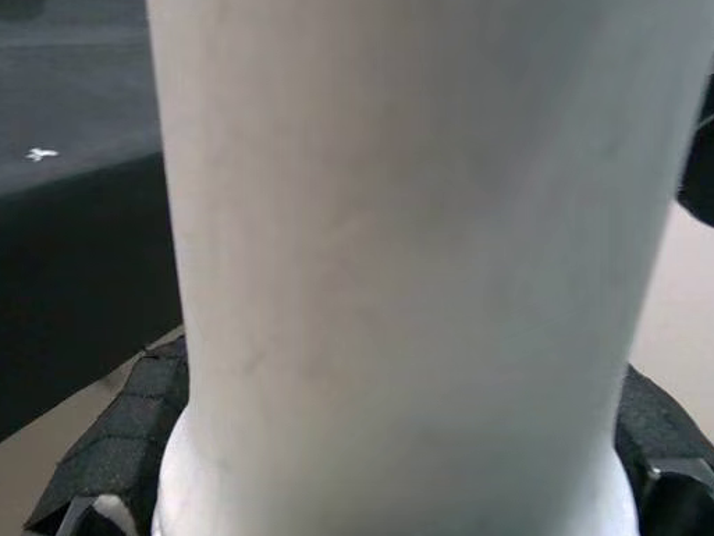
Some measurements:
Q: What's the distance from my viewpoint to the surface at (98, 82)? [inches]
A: ~8 inches
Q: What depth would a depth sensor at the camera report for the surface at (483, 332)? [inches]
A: ~2 inches
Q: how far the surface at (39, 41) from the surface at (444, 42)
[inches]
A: ~9 inches
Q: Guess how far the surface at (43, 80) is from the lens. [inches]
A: ~8 inches
